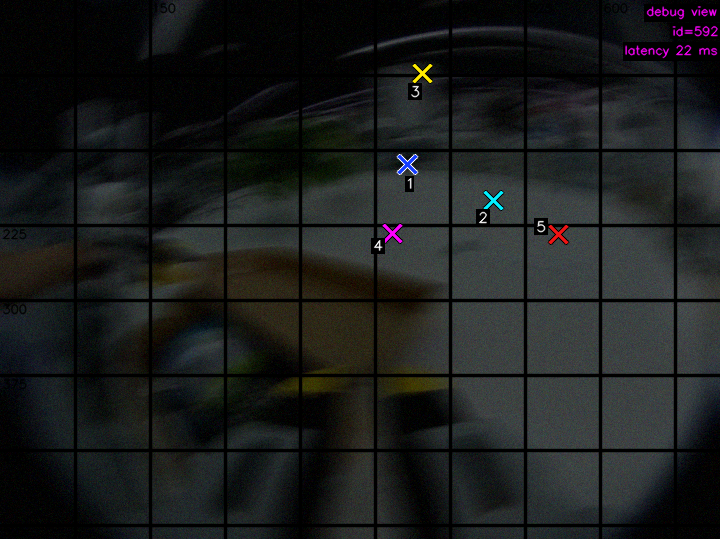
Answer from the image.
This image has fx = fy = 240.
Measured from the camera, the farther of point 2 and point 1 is point 1.
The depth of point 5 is 0.376 m.
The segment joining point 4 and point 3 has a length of 5.766 m.
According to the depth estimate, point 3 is 4.002 m from the camera.
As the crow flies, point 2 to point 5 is 0.227 m.
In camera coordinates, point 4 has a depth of 0.494 m.
